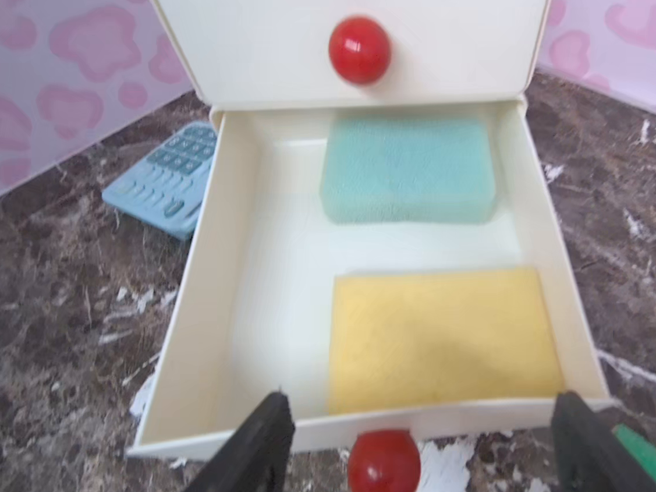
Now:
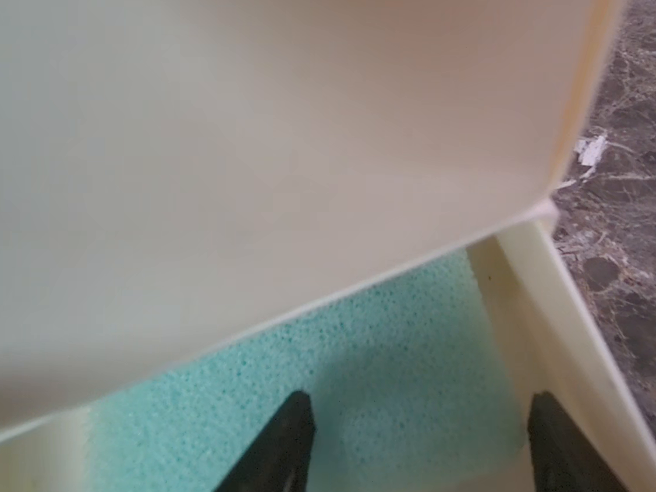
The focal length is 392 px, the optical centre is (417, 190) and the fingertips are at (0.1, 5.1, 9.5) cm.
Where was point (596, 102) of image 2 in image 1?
[560, 150]
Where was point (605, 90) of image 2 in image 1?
[566, 148]
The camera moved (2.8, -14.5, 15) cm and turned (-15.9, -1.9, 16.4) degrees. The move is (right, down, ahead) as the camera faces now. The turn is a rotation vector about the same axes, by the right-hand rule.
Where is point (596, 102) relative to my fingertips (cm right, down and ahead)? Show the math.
In image 1: (560, 150)
Lens distortion: small
Corrected for the turn = (560, 150) rotated by (15.9, 1.9, -16.4) degrees = (553, -12)
Parallax in y = -12 - 102 = -114 px
Pixels from centre = -12 - 190 = -202 px
Depth = (focal length * move down - pixels from centre * move ahead) / parallax = (392 * (-14.5) - (-202) * 15) / (-114) = (-5684 - (-3030)) / (-114) = -2654 / (-114) = 23.3 cm
Right of the camera ~ 10.6 cm
Down from the camera ~ -4.9 cm
Offset = (right, down, depth) - fingertips = (10.6, -4.9, 23.3) - (0.1, 5.1, 9.5) = (10.5, -10.0, 13.8) cm
Is that point where the fingertips would close? no
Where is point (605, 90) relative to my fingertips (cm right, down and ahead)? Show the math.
In image 1: (566, 148)
Lens distortion: small
Corrected for the turn = (566, 148) rotated by (15.9, 1.9, -16.4) degrees = (559, -17)
Parallax in y = -17 - 90 = -107 px
Pixels from centre = -17 - 190 = -207 px
Depth = (focal length * move down - pixels from centre * move ahead) / parallax = (392 * (-14.5) - (-207) * 15) / (-107) = (-5684 - (-3105)) / (-107) = -2579 / (-107) = 24.1 cm
Right of the camera ~ 11.5 cm
Down from the camera ~ -5.7 cm
Offset = (right, down, depth) - fingertips = (11.5, -5.7, 24.1) - (0.1, 5.1, 9.5) = (11.4, -10.8, 14.6) cm
Is that point where the fingertips would close? no
